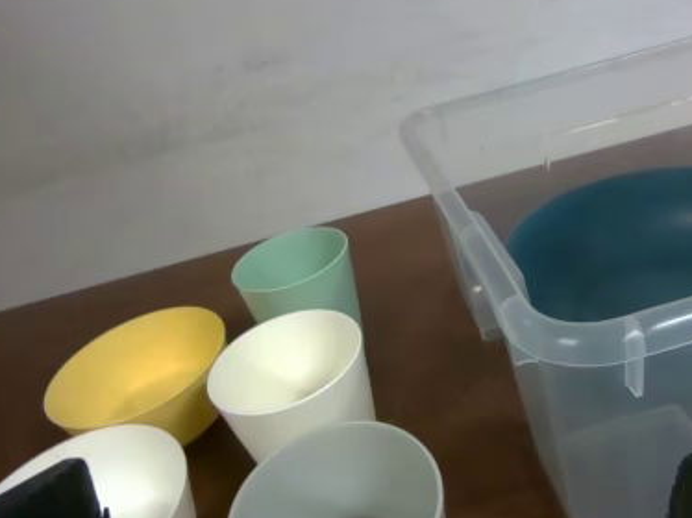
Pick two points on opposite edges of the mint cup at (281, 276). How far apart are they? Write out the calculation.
Actual span: about 7.7 cm
Edges: (232, 276), (352, 276)
Span in pixels = 352 - 232 = 120 px
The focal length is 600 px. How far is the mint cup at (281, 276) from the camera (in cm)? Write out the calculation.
Distance = focal length * actual span / span in pixels = 600 * 7.7 / 120 = 38.5 cm
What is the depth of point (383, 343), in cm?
42.4
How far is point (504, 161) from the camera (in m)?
0.415
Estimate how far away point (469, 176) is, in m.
0.415
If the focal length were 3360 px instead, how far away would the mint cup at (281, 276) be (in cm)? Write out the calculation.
Distance = focal length * actual span / span in pixels = 3360 * 7.7 / 120 = 215.6 cm
